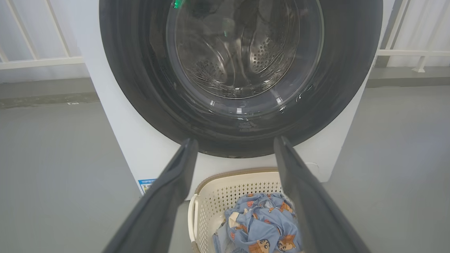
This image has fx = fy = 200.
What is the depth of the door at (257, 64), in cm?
35.2
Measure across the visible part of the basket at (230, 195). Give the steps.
True size ≈ 23.8 cm
Edge pixels: (189, 235), (261, 167)
Size in pixels = √((261 − 189)² + (235 − 167)²) = 99 px
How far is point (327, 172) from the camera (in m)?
0.605
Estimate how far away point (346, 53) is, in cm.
36.6
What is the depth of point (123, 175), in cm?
66.5
